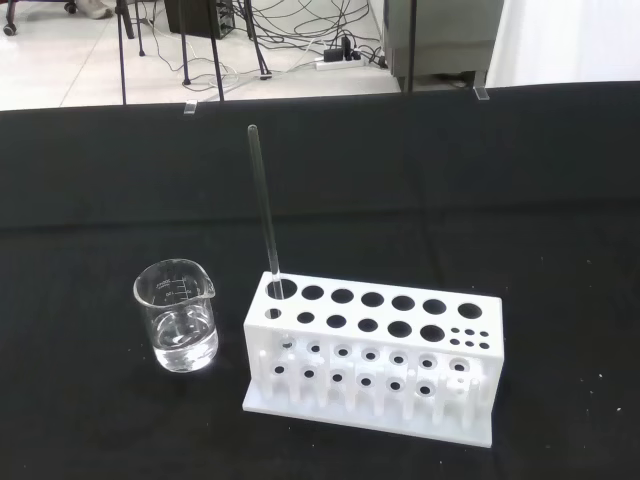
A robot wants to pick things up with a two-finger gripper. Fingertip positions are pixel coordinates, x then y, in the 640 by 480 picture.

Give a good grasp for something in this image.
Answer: [[130, 317], [222, 292]]

